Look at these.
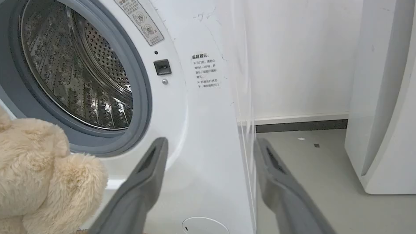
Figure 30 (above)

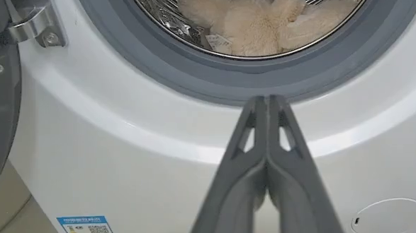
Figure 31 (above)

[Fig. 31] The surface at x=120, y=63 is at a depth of 15 inches.
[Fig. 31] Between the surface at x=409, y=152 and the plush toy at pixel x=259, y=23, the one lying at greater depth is the plush toy at pixel x=259, y=23.
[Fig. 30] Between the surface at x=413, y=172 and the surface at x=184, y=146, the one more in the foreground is the surface at x=184, y=146.
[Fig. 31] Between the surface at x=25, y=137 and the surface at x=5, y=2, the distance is 7 inches.
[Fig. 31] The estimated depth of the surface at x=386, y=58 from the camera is 14 inches.
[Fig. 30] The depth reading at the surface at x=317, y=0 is 26 inches.
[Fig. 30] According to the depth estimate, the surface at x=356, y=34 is 26 inches from the camera.
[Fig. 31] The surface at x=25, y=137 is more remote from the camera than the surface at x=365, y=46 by 4 inches.
